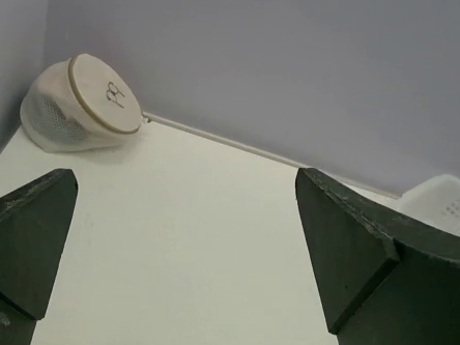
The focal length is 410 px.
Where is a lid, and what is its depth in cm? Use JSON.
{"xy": [105, 94], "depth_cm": 64.3}
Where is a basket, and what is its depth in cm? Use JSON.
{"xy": [444, 203], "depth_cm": 84.9}
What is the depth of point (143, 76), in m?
0.789
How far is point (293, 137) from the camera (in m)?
0.838
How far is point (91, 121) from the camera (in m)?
0.603
